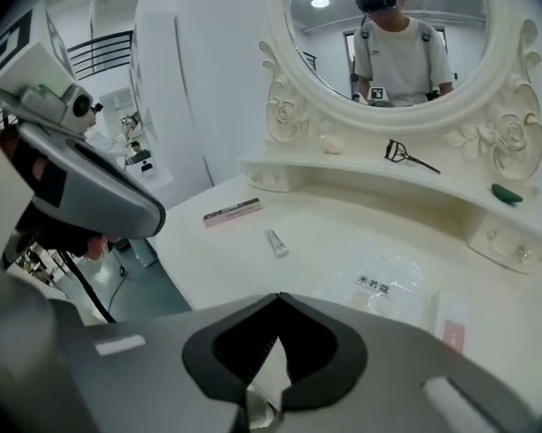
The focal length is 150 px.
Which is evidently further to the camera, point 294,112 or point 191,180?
point 191,180

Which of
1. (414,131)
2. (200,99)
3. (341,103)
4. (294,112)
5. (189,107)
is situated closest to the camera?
(414,131)

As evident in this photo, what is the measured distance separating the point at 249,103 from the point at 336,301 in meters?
0.64

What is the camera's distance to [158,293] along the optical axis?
105.8 centimetres

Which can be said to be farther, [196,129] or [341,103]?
[196,129]

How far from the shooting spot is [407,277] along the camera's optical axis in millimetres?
135

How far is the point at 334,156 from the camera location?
0.28m

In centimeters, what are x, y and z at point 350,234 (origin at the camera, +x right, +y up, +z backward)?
(12.6, -2.8, -21.9)

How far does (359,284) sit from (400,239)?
112 millimetres

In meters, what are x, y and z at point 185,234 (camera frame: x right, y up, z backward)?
(-0.188, -0.038, -0.310)

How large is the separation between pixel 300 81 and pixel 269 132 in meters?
0.18

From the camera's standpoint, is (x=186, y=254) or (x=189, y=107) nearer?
(x=186, y=254)

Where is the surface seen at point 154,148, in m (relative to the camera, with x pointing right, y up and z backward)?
(-1.069, 0.613, -1.139)

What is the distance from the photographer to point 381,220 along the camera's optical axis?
22.9 centimetres

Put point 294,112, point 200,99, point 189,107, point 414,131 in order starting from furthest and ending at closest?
1. point 189,107
2. point 200,99
3. point 294,112
4. point 414,131

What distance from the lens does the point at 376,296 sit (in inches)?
5.14

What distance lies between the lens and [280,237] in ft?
0.81

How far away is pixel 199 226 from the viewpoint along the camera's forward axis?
0.33 metres

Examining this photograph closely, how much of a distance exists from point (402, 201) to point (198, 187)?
112.1 cm

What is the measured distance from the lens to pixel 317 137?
349mm

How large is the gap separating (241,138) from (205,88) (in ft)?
1.26

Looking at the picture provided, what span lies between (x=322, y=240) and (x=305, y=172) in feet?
0.75

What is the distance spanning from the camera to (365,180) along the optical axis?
1.022 feet
